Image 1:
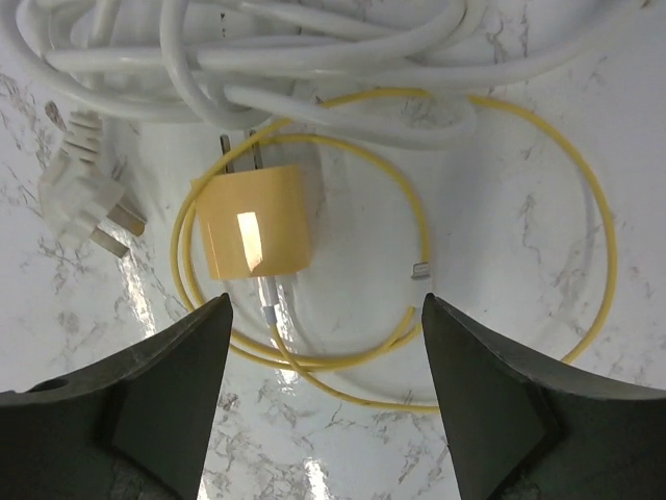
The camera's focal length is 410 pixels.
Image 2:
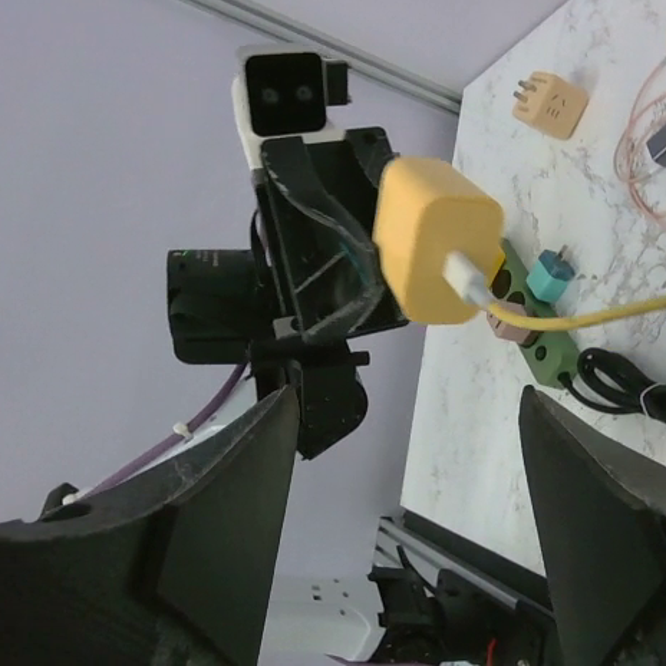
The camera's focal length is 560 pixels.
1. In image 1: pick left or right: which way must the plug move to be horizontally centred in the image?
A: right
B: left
A
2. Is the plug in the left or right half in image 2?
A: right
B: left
A
